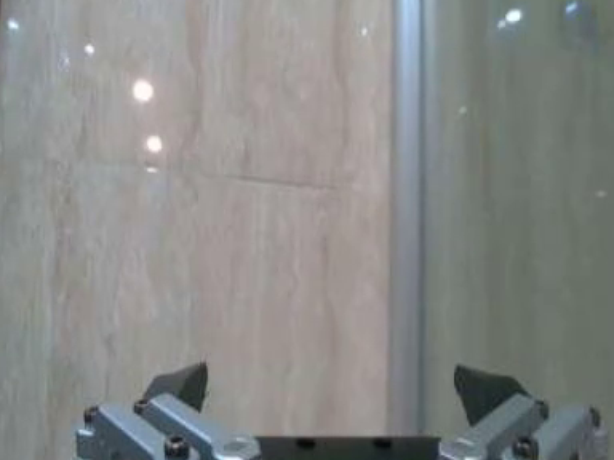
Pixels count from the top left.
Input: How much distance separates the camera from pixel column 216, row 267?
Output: 62.0 centimeters.
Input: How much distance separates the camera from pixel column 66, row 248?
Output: 58.5 centimeters.
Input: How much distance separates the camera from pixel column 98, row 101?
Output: 60.6 centimeters.
